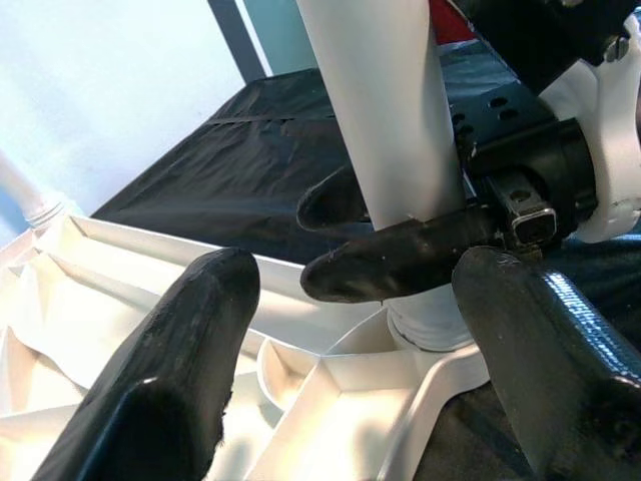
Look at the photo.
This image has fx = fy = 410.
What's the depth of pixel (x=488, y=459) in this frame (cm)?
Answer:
16.7 cm
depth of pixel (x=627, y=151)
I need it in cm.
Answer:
12.2 cm
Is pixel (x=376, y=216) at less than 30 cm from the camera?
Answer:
Yes
